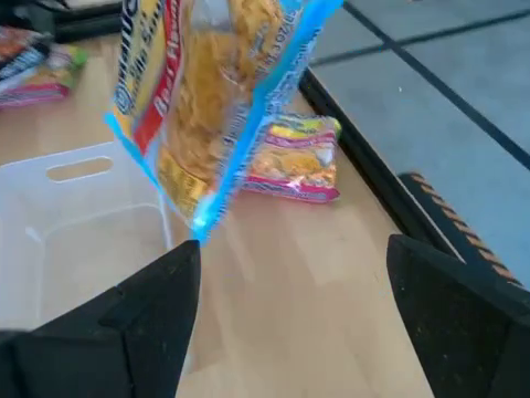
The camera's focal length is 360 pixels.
To face the pale blue-orange ramen packet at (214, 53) head-on, the hand should translate 2.6 cm to the left and 5.9 cm up.
Along the camera's viewing axis, the pale blue-orange ramen packet is 13.8 cm out.
